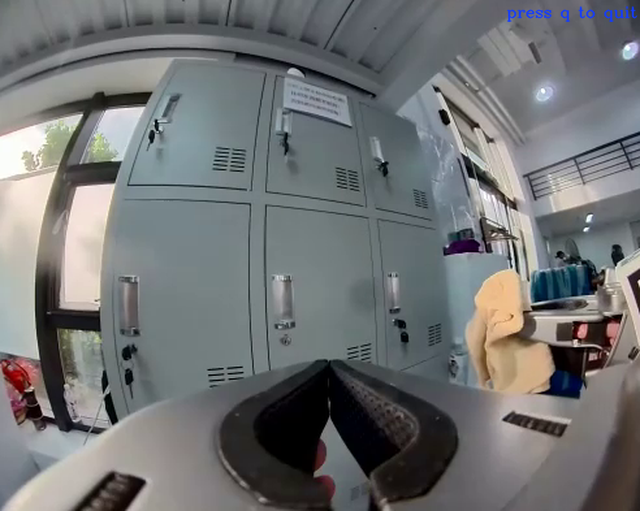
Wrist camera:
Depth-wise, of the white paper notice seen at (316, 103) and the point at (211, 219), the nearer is the point at (211, 219).
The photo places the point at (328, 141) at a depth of 49.7 cm.
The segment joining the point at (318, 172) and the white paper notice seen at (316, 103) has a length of 25.4 cm.
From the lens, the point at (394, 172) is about 58.1 cm away.
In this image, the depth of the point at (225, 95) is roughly 40.3 cm.
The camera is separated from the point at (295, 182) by 43.5 cm.
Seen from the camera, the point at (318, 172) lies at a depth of 46.4 cm.
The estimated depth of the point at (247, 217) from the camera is 37.8 cm.
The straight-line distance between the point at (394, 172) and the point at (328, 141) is 23.5 cm.
